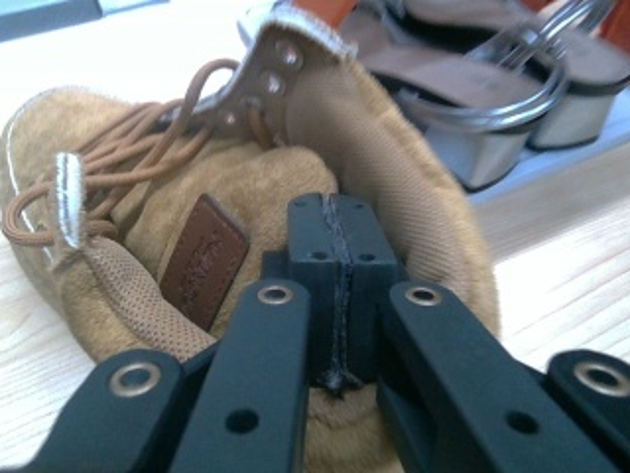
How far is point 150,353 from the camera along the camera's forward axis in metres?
0.064

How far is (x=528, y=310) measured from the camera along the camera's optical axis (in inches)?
9.29

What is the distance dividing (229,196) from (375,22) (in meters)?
0.261

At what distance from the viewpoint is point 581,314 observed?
0.236m

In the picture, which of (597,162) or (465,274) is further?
(597,162)

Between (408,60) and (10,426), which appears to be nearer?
(10,426)

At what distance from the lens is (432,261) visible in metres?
0.096

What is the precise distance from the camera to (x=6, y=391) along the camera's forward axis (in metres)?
0.200

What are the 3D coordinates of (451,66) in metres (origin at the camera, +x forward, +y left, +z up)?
(0.255, -0.081, 0.101)

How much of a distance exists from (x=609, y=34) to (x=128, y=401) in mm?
403

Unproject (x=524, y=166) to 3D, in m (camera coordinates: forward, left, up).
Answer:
(0.278, -0.134, 0.045)

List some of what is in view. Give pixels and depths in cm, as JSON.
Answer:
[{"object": "boot", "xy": [178, 188], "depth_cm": 16.2}, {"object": "sandals", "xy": [493, 101], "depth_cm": 22.5}]

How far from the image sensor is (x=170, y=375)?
0.060 m

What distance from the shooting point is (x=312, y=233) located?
0.312 ft

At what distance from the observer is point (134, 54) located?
1.128ft

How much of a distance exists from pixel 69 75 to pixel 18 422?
259mm

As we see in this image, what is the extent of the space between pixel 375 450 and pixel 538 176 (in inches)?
10.02

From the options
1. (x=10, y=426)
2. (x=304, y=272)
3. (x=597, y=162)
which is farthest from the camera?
(x=597, y=162)
